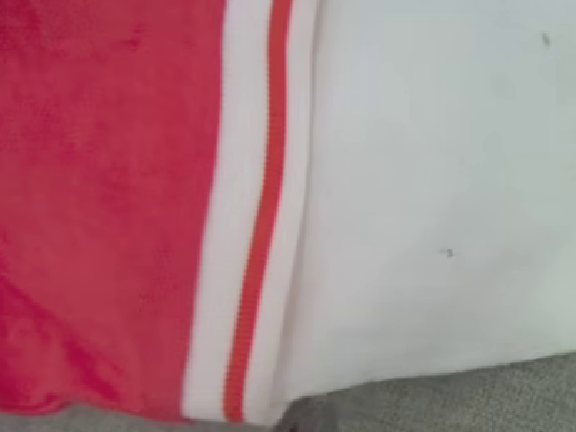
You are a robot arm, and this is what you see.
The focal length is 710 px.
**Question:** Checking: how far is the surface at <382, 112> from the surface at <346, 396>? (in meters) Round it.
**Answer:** 0.06 meters

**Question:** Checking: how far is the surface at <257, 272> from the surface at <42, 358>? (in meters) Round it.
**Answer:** 0.04 meters

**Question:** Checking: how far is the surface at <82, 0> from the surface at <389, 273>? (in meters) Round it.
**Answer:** 0.08 meters

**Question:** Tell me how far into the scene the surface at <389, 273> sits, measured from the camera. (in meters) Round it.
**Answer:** 0.13 meters

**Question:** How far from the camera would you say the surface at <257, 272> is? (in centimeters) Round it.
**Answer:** 13 centimeters

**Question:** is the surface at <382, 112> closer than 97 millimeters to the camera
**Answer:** no

